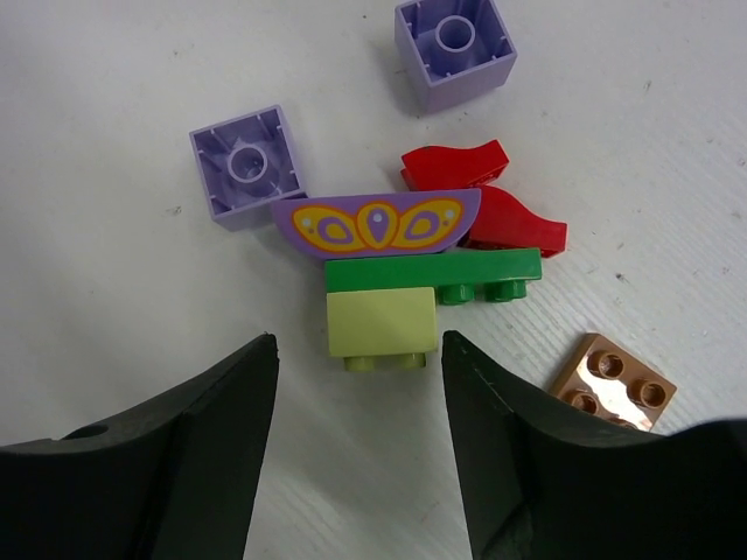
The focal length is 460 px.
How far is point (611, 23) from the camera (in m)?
0.174
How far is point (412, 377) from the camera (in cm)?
16.3
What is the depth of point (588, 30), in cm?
17.4
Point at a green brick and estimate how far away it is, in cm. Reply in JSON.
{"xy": [460, 274], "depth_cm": 13.5}
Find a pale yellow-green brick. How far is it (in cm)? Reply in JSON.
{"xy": [371, 321], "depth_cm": 13.4}
